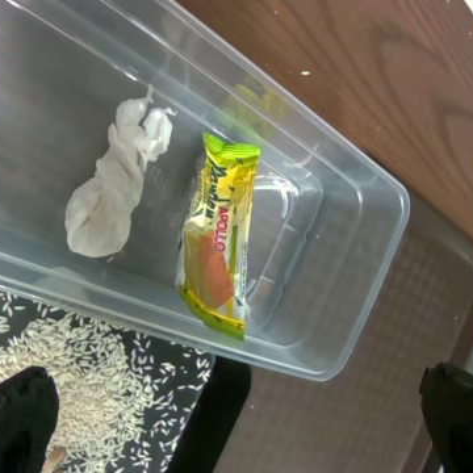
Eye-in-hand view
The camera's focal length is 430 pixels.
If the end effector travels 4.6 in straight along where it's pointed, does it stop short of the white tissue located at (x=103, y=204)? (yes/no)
Yes.

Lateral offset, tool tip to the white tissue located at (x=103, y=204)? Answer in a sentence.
To line the gripper up with the white tissue located at (x=103, y=204), it needs to move 3.0 in left.

